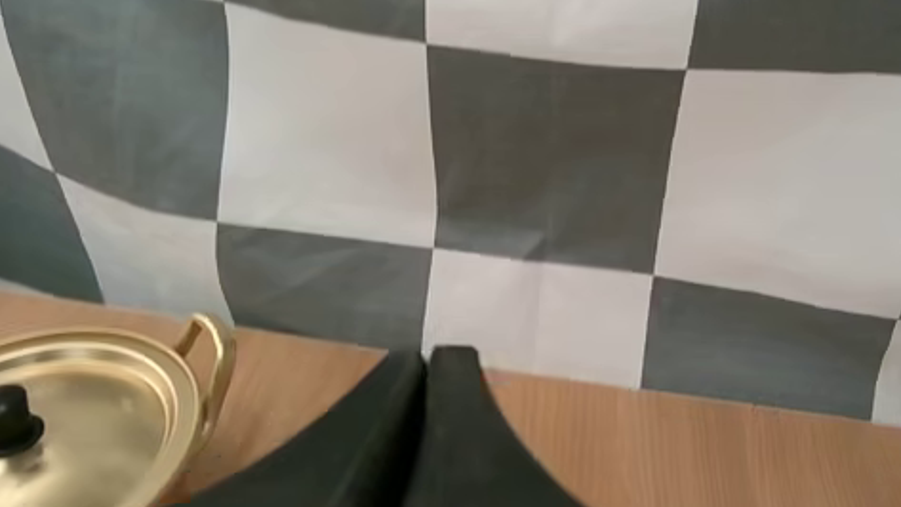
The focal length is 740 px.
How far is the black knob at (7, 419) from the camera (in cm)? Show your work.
Actual span: about 3.3 cm
Endpoints: (0, 385), (14, 454)
Span in the image = sqrt((14 - 0)^2 + (454 - 385)^2) = 70 px
Depth = focal length * actual span / span in the image = 740 * 3.3 / 70 = 34.9 cm
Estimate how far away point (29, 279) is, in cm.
67.2
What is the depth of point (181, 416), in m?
0.378
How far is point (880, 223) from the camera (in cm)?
45.0
